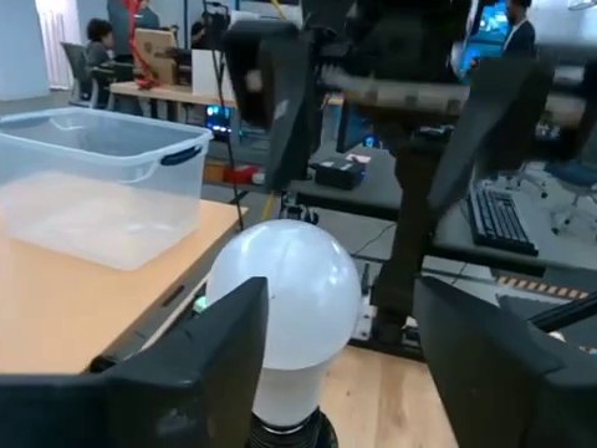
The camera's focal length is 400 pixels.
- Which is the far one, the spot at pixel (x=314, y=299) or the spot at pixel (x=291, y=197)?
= spot at pixel (x=291, y=197)
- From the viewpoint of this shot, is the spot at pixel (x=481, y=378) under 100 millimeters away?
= yes
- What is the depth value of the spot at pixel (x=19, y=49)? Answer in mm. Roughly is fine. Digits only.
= 4737
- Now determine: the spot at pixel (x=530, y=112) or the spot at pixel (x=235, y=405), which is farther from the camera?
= spot at pixel (x=530, y=112)
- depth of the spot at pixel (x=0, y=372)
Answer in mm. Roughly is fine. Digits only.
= 559
